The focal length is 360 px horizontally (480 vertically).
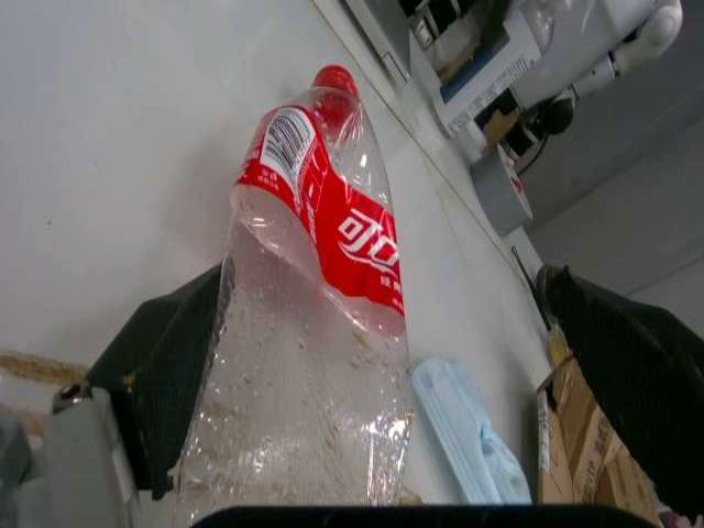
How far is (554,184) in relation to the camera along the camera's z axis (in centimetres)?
159.0

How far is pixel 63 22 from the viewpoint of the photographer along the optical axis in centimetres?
12.7

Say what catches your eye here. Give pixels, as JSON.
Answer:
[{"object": "crushed bottle", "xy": [314, 319]}]

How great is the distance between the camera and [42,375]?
89 mm

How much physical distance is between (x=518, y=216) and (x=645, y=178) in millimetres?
949

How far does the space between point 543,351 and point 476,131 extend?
373 millimetres

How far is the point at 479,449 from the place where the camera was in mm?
218

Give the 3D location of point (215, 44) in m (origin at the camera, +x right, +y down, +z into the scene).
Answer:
(-0.070, -0.088, 0.187)

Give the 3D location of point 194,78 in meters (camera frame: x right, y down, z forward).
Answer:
(-0.072, -0.066, 0.166)

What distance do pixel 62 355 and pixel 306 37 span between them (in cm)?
23.4

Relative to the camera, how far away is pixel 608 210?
1.173 m

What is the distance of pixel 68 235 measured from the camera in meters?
0.105

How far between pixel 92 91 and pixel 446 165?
38.7 centimetres

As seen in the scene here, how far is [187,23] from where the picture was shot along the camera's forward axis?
17.6cm

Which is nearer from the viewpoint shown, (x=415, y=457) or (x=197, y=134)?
(x=197, y=134)

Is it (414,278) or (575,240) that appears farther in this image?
(575,240)

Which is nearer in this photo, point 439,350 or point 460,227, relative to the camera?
point 439,350

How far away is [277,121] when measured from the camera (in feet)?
0.442
